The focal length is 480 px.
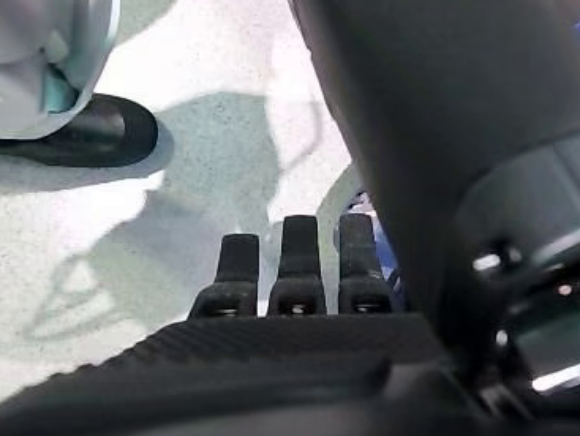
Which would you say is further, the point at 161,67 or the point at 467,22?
the point at 161,67

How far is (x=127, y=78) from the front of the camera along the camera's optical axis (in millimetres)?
456

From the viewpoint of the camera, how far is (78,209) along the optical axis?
454mm

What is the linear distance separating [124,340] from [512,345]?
0.458 metres

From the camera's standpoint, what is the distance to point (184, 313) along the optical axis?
0.474 metres

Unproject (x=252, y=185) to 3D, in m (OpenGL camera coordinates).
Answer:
(-0.035, 0.034, -0.480)

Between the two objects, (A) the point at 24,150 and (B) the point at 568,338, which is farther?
(A) the point at 24,150

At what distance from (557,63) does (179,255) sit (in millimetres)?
445

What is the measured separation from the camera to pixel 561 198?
4.4cm

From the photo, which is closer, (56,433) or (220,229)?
(56,433)

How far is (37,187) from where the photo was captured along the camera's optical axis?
17.64 inches

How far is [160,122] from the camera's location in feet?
1.519

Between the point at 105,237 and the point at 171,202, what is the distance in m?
0.064

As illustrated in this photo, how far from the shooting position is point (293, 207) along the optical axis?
488 millimetres

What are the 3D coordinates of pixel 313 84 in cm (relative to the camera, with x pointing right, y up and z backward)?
(2.6, 13.9, -48.6)

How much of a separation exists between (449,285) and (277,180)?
0.436 metres

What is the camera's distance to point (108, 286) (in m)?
0.461

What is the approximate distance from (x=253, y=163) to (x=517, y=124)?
1.441 ft

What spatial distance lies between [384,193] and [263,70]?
44.5 centimetres

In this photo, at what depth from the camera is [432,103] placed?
2.01 inches

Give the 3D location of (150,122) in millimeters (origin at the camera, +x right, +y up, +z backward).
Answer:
(-123, 88, -447)
